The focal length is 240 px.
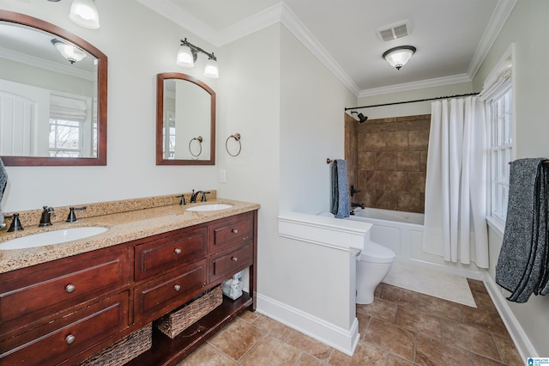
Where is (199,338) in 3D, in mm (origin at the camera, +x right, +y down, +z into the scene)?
(-484, 999, 1539)

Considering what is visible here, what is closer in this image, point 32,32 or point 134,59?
point 32,32

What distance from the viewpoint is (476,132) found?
2.60 metres

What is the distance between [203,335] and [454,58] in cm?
364

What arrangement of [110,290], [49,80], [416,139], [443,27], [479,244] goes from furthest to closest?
1. [416,139]
2. [479,244]
3. [443,27]
4. [49,80]
5. [110,290]

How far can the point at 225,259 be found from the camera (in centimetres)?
170

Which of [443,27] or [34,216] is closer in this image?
[34,216]

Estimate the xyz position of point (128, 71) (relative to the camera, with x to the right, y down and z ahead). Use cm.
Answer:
(-101, -76, 164)

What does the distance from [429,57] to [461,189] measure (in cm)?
152

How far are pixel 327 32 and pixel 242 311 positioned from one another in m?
2.56

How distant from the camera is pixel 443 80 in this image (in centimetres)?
327

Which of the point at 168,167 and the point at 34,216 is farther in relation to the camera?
the point at 168,167

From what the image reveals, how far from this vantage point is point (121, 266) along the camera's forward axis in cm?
113

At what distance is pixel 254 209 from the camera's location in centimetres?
194

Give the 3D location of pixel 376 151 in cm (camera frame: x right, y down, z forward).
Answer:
(167, -51, 392)

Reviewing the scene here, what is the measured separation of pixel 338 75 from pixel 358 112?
1.02 metres

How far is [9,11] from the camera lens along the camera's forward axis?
3.90ft

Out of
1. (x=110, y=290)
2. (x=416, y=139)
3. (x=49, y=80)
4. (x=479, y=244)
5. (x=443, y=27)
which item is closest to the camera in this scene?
(x=110, y=290)

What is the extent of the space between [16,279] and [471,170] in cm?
358

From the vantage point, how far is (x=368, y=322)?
6.20 feet

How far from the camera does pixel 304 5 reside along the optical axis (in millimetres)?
1828

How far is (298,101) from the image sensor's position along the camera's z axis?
84.1 inches

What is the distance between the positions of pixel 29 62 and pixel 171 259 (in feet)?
4.27
